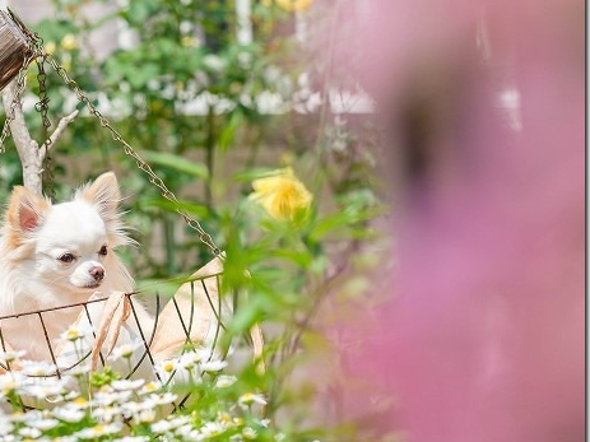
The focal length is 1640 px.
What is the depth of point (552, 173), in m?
0.970
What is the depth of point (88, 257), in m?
2.362
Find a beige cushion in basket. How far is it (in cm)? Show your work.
Position in the image: (190, 320)
Opposite edges: (158, 362), (222, 259)
Apparent size = sqrt((222 - 158)^2 + (362 - 259)^2) = 121 px
True size ≈ 15.9 cm
Distance = focal length * true size / apparent size = 1640 * 15.9 / 121 = 215.5 cm
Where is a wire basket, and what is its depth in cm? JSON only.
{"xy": [88, 335], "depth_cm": 202.4}
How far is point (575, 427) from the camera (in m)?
0.973
